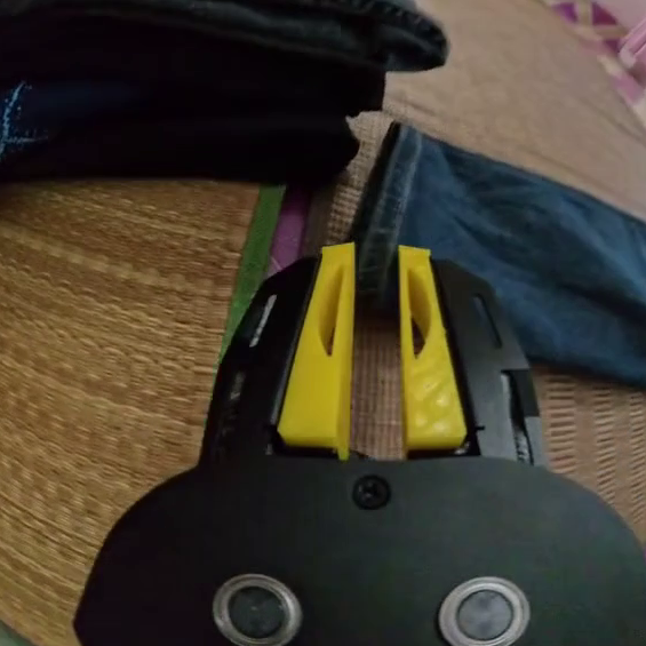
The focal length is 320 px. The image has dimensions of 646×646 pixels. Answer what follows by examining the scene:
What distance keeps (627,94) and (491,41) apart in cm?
99.8

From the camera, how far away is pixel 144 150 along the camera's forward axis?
0.618 ft

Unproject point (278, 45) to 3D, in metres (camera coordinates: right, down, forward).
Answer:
(-0.036, -0.168, 0.152)

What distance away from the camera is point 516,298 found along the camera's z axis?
25.3 cm

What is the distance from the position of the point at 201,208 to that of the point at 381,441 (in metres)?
0.201

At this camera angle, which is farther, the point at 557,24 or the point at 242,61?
the point at 557,24

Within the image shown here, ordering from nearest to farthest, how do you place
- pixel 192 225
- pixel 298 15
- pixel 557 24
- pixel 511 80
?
pixel 298 15
pixel 192 225
pixel 511 80
pixel 557 24

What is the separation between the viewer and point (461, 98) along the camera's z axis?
12.96 inches

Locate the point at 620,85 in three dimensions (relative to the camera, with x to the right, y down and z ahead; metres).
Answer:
(1.231, -0.935, 0.700)

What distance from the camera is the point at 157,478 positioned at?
172mm

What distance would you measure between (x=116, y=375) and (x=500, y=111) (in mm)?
527

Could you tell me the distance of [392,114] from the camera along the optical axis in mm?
286

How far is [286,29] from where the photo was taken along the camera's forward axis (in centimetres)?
14.6

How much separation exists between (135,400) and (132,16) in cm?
22.5

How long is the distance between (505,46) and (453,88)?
37.3cm

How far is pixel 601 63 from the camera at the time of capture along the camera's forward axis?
0.725 meters

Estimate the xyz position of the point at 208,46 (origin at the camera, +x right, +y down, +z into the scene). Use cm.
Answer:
(-8.2, -16.3, 14.8)

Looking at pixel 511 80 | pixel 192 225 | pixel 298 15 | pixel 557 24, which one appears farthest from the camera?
pixel 557 24

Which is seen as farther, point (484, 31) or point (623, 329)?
point (484, 31)

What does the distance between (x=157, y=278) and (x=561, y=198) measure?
1.408 ft

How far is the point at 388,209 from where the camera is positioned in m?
0.229

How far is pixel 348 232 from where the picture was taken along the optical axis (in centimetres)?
24.4

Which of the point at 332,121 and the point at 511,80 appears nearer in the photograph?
the point at 332,121
